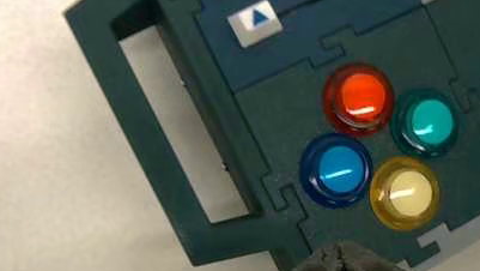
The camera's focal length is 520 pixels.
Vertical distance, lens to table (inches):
12.2
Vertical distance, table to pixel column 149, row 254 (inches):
0.0
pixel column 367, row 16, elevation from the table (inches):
3.4
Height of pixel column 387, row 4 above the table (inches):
3.4
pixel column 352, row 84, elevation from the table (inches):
3.8
